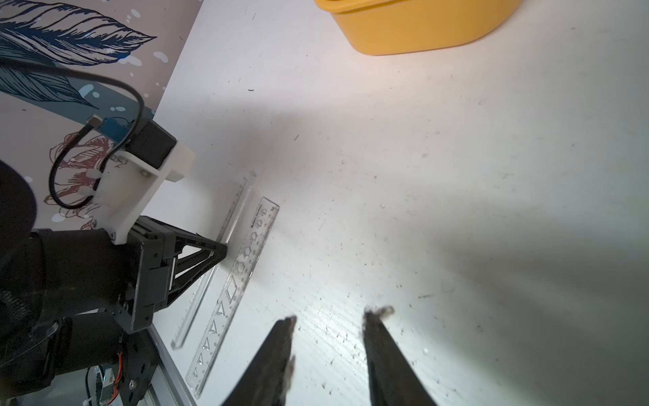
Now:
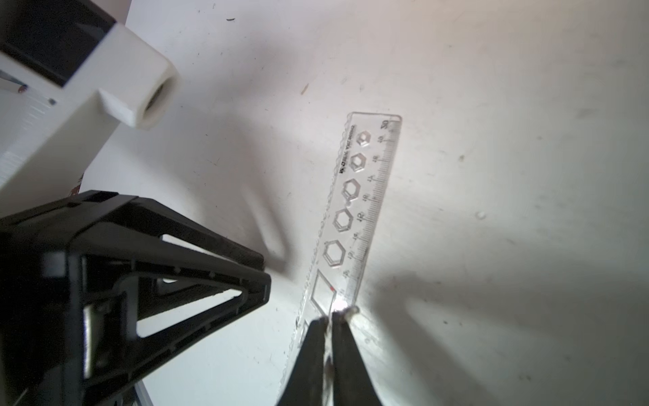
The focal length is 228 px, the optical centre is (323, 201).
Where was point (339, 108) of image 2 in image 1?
[314, 148]
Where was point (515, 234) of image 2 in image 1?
[395, 211]
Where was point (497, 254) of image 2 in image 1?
[388, 222]
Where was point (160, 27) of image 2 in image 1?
[198, 89]
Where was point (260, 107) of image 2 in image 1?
[268, 145]
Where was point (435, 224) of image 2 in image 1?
[360, 209]
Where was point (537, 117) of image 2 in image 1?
[405, 154]
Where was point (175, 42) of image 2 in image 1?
[209, 100]
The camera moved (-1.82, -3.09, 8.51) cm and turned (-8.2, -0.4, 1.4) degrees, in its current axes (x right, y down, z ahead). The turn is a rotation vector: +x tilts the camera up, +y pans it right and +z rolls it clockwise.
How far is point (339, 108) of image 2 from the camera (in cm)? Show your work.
Same point in image 1: (314, 148)
Lens distortion: small, but non-square pixels can throw off triangulation
Depth ≈ 13.1 cm
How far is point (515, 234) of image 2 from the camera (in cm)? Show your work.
Same point in image 1: (395, 211)
Lens distortion: small
Without the rotation = (395, 211) rotated by (8.2, 0.4, -1.4) degrees = (397, 176)
Parallax in x = 397 − 515 = -118 px
Pixels from centre = 397 − 323 = 74 px
Depth = (focal length × move right − pixels from centre × move ahead) / parallax = (228 × (-1.82) − 74 × 8.51) / (-118) = (-414.96 − 629.74) / (-118) = -1044.7 / (-118) = 8.9 cm
